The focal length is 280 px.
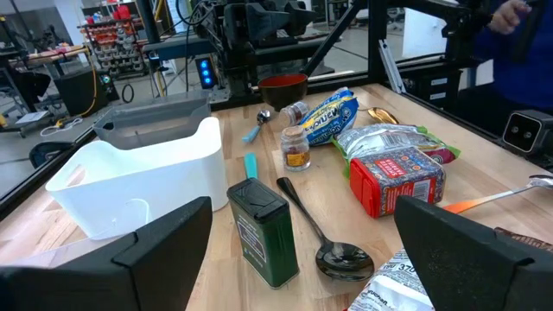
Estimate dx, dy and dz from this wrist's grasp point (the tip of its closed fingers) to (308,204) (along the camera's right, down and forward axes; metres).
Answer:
(0.026, 0.038, 0.236)

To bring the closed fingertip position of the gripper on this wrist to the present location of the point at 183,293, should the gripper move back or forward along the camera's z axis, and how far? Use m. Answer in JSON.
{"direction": "back", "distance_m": 0.026}

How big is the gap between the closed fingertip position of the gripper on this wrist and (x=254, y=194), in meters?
0.131

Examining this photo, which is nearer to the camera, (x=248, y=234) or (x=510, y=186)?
(x=248, y=234)

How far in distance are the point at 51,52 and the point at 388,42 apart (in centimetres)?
474.5

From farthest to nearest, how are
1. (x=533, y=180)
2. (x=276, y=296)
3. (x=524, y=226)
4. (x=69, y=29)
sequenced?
1. (x=69, y=29)
2. (x=533, y=180)
3. (x=524, y=226)
4. (x=276, y=296)

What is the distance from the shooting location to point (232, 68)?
0.683m

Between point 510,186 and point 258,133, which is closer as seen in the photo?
point 510,186

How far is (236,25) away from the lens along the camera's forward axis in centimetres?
48.4

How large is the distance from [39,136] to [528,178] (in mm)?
4654

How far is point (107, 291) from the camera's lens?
5.2cm

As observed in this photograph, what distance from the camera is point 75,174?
1.187 feet

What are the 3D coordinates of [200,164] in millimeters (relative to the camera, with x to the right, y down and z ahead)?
(-88, 7, 315)

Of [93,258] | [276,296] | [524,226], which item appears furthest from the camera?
[524,226]

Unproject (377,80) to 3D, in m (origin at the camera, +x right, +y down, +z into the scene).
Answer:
(0.262, -0.207, 0.744)

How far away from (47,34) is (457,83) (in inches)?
193.68

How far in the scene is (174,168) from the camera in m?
0.310

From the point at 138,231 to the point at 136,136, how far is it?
0.463m

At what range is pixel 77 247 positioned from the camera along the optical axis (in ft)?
1.088

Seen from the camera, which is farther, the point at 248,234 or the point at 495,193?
the point at 495,193

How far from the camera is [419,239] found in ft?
0.299

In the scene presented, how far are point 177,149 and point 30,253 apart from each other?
0.713 ft

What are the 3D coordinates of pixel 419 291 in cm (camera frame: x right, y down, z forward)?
(9.2, 8.8, 18.2)

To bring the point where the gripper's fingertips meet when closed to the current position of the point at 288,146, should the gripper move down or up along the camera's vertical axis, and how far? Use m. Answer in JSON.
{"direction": "up", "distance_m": 0.036}

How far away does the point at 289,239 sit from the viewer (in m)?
0.237

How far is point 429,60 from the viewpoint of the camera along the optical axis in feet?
2.619

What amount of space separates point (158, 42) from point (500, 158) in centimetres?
121.5
